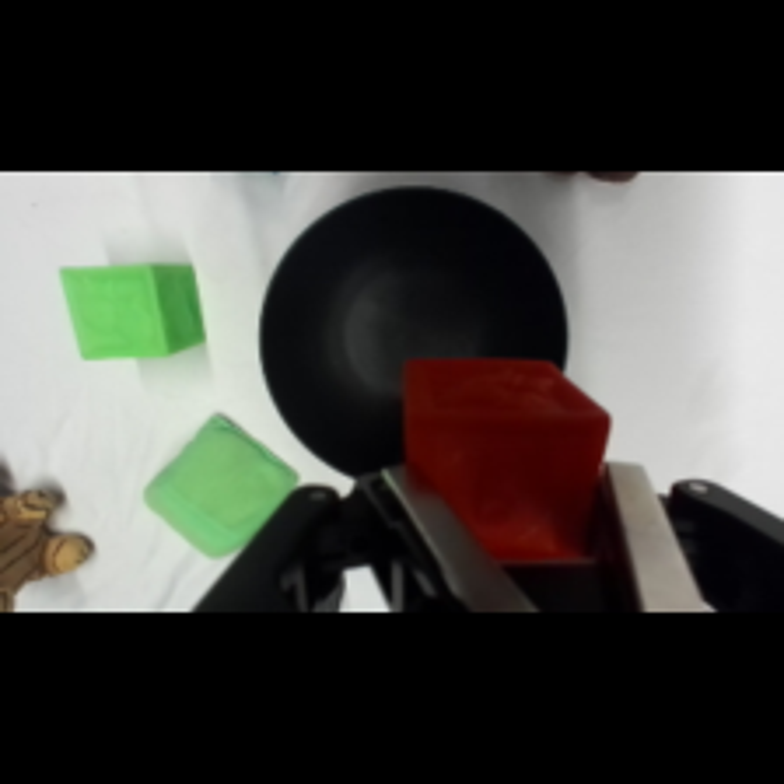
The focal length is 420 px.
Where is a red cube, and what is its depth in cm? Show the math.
Location: (516, 449)
Endpoints: (407, 462), (600, 462)
Size in the image = 600 - 407 = 193 px
Real size ≈ 4.9 cm
Distance = focal length · real size / size in the image = 420 · 4.9 / 193 = 10.7 cm
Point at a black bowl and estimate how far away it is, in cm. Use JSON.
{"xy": [390, 278], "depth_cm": 28.8}
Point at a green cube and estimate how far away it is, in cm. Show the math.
Location: (145, 313)
Endpoints: (130, 268), (136, 356)
Size in the image = √((136 - 130)² + (356 - 268)²) = 88 px
Real size ≈ 5.2 cm
Distance = focal length · real size / size in the image = 420 · 5.2 / 88 = 24.8 cm
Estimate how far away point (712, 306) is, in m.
0.284
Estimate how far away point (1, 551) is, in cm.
32.5
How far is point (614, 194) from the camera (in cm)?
27.2
